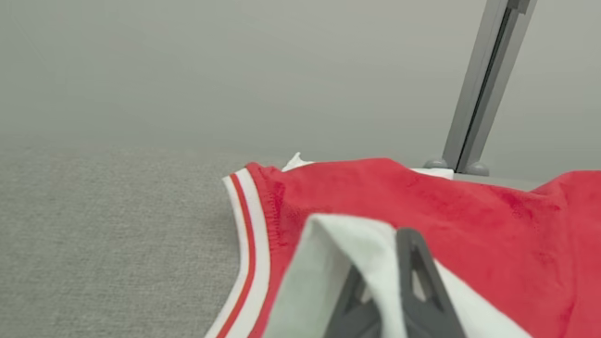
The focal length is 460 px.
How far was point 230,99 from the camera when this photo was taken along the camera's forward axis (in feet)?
2.131

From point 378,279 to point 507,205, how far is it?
0.232 m

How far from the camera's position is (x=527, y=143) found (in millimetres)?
662

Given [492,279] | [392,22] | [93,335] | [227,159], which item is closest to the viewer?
[93,335]

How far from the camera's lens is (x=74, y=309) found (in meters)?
0.218

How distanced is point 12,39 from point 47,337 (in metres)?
0.528

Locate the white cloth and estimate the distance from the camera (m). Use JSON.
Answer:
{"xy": [386, 329], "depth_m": 0.071}

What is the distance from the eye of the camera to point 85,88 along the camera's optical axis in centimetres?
65.1

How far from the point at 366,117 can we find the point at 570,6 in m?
0.316

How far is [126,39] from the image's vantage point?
0.620m

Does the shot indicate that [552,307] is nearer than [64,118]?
Yes

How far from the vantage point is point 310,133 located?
669mm

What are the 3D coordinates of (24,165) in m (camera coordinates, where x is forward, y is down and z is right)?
(0.343, -0.001, -0.179)

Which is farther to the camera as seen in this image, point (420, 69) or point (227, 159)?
point (420, 69)

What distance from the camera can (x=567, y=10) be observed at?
565 mm

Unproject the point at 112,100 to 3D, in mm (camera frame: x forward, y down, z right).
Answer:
(658, -85, -236)

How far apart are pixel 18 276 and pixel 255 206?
11.2cm

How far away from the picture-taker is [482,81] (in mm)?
628
